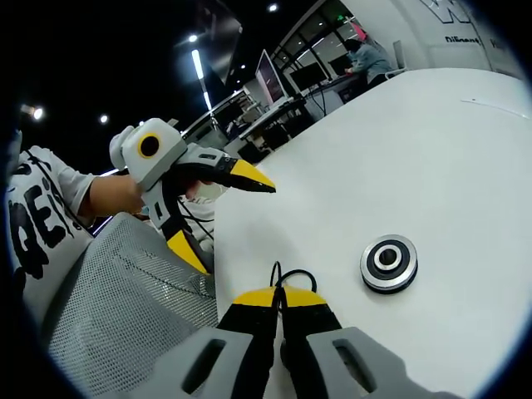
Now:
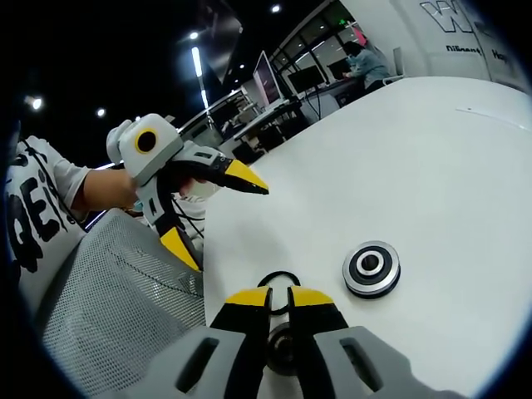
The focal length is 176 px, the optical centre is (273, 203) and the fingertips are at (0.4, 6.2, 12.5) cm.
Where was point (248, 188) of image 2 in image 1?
[255, 187]
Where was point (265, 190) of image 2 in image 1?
[272, 189]
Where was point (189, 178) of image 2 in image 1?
[195, 180]
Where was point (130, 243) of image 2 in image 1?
[139, 246]
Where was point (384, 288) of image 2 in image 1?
[401, 283]
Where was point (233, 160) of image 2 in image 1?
[239, 159]
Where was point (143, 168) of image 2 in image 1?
[147, 172]
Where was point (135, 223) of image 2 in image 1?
[144, 226]
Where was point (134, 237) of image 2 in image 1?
[142, 240]
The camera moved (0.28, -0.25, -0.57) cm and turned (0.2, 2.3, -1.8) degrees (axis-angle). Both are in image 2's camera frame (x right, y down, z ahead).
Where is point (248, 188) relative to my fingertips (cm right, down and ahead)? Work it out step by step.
In image 1: (255, 187)
Lens distortion: small
Without the rotation = (255, 187) rotated by (-0.2, -2.3, 1.8) degrees = (248, 187)
Shift in y = 187 - 188 = -1 px, too small to triangulate
Depth ≈ 17.2 cm
Right of the camera = (x - centre x) · depth / focal length = (248 - 273) · 17.2 / 176 = -2.4 cm
Down from the camera = (y - centre y) · depth / focal length = (188 - 203) · 17.2 / 176 = -1.5 cm
From the fingertips = (right, down, depth) - fingertips = (-2.4, -1.5, 17.2) - (0.4, 6.2, 12.5) = (-2.8, -7.7, 4.7) cm
Between the fingers? no
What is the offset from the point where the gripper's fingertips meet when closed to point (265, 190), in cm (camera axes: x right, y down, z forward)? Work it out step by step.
In image 1: (272, 189)
Lens distortion: small
Without the rotation = (272, 189) rotated by (-0.2, -2.3, 1.8) degrees = (265, 189)
Shift in y = 189 - 190 = -1 px, too small to triangulate
Depth ≈ 16.8 cm
Right of the camera = (x - centre x) · depth / focal length = (265 - 273) · 16.8 / 176 = -0.8 cm
Down from the camera = (y - centre y) · depth / focal length = (190 - 203) · 16.8 / 176 = -1.2 cm
From the fingertips = (right, down, depth) - fingertips = (-0.8, -1.2, 16.8) - (0.4, 6.2, 12.5) = (-1.2, -7.4, 4.3) cm
Between the fingers? no
